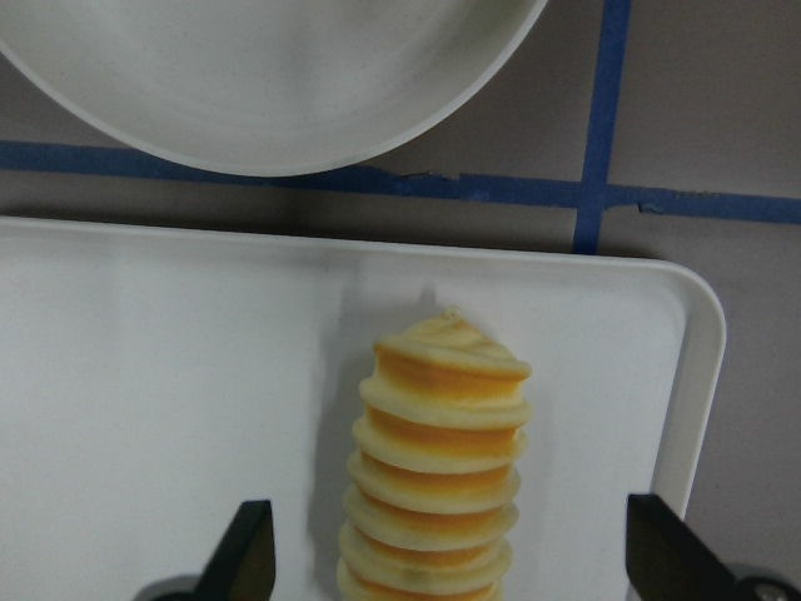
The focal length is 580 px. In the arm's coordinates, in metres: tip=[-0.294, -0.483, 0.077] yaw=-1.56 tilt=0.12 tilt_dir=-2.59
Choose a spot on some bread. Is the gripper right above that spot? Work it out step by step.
Bread: pixel (438, 451)
Spot straight below the gripper: (432, 451)
Offset right in the picture ≈ 0.002 m
Offset up in the picture ≈ 0.000 m
Picture right, in the arm's axes = (cos(yaw), sin(yaw)) = (cos(-1.56), sin(-1.56)) = (0.011, -1.000)
Picture up, in the arm's axes = (-sin(yaw), cos(yaw)) = (1.000, 0.011)
Move = offset right * picture right + offset up * picture up = 0.002 * (0.011, -1.000) + 0.000 * (1.000, 0.011) = (0.000, -0.002) m
Goal = tip + move = (-0.294, -0.483) + (0.000, -0.002) = (-0.294, -0.485) m
Length of the move = sqrt(0.000^2 + (-0.002)^2) = 0.002 m
Lined up (within 0.02 m)? 0.002 < 0.02, so yes
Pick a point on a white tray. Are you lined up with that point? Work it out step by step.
White tray: pixel (150, 413)
Spot straight below the gripper: (432, 451)
Offset right in the picture ≈ -0.108 m
Offset up in the picture ≈ 0.000 m
Picture right, in the arm's axes = (cos(yaw), sin(yaw)) = (cos(-1.56), sin(-1.56)) = (0.011, -1.000)
Picture up, in the arm's axes = (-sin(yaw), cos(yaw)) = (1.000, 0.011)
Move = offset right * picture right + offset up * picture up = -0.108 * (0.011, -1.000) + 0.000 * (1.000, 0.011) = (-0.001, 0.108) m
Goal = tip + move = (-0.294, -0.483) + (-0.001, 0.108) = (-0.295, -0.375) m
Length of the move = sqrt((-0.001)^2 + 0.108^2) = 0.108 m
Lined up (within 0.02 m)? 0.108 >= 0.02, so no
